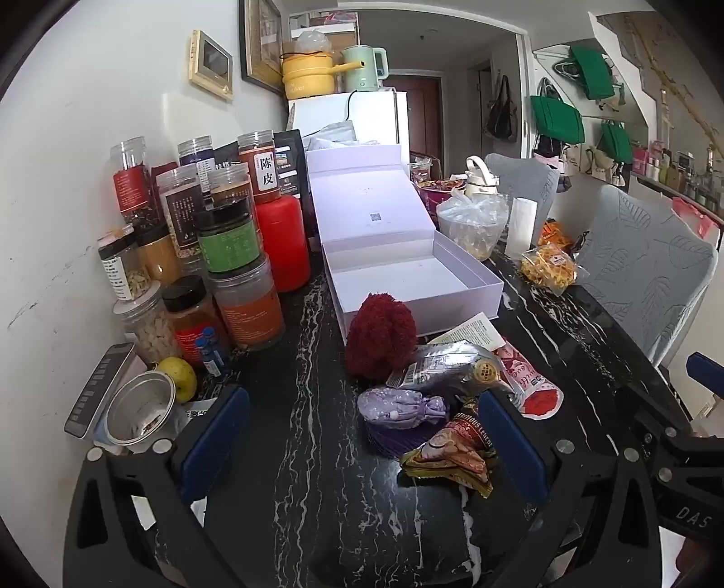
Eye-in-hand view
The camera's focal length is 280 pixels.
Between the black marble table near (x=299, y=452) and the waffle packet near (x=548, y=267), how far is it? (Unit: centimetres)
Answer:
Just about 46.3 cm.
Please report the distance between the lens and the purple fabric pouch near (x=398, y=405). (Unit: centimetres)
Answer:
I'd estimate 22.1 cm.
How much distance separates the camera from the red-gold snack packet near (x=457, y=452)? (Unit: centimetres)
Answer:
That's 18.1 cm.
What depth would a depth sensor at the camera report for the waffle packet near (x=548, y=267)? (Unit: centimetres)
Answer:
Somewhere near 39.8 cm.
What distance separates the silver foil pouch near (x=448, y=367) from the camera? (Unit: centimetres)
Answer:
Maybe 23.6 cm.
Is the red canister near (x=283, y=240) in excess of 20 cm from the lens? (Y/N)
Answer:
Y
